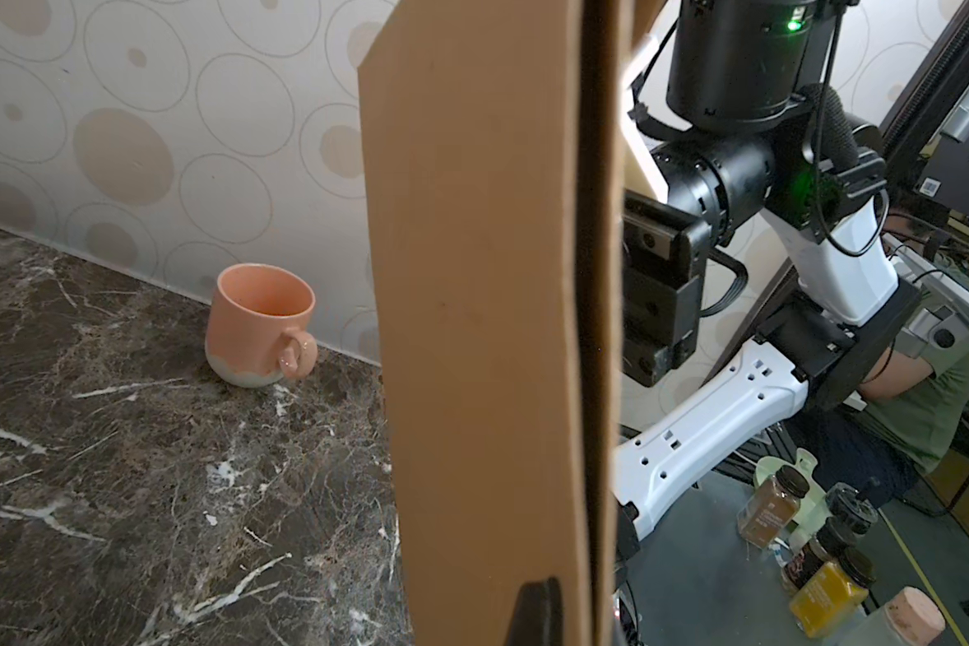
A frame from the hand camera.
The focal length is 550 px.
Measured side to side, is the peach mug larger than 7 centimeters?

yes

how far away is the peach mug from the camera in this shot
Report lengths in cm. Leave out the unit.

54.5

